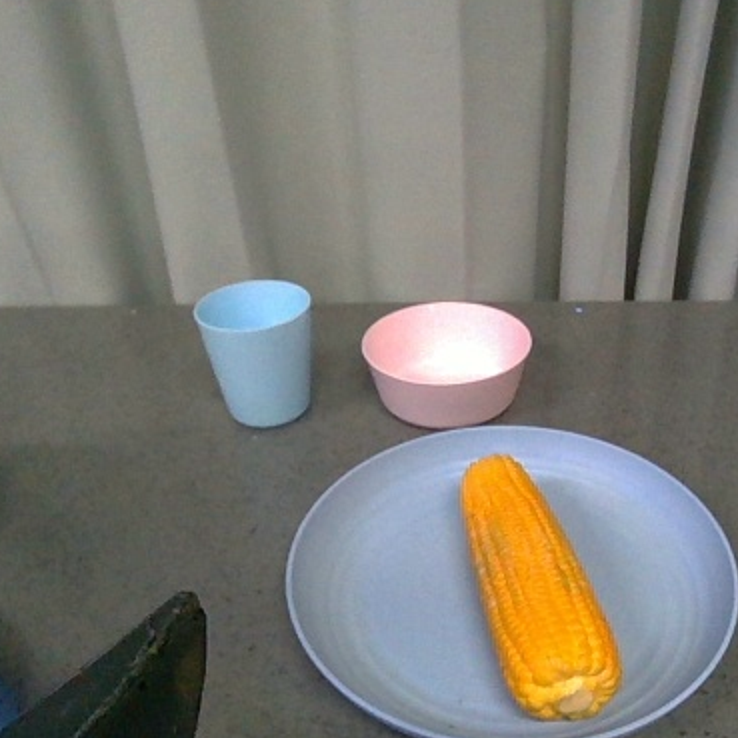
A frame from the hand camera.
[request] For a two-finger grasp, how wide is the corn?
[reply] About 4.8 cm
